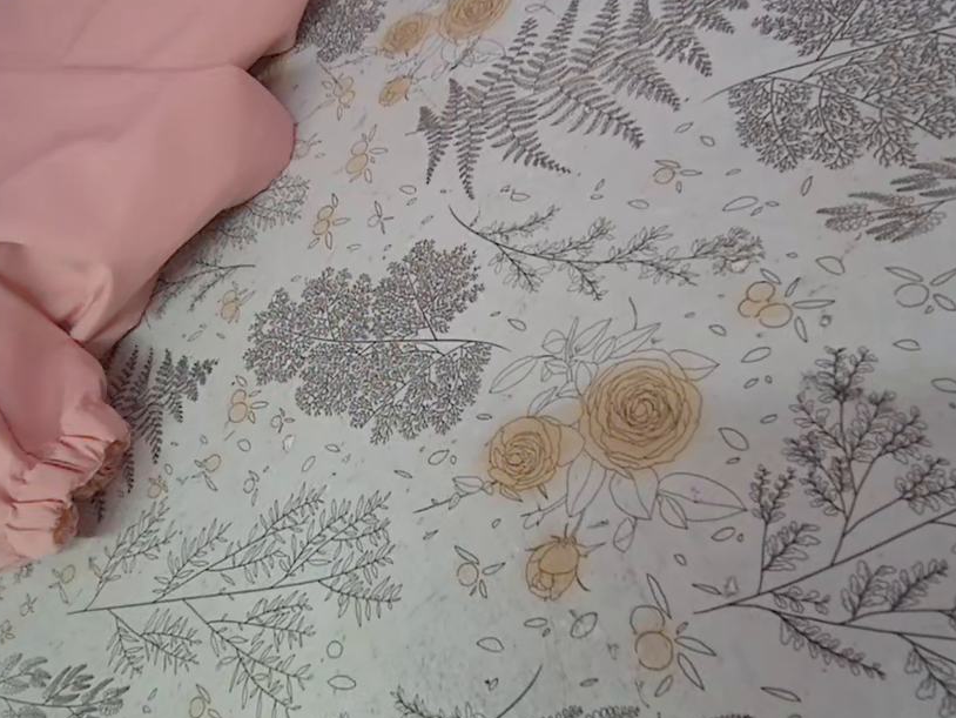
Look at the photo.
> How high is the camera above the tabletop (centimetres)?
24.4 cm.
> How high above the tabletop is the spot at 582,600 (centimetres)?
0.0 cm.
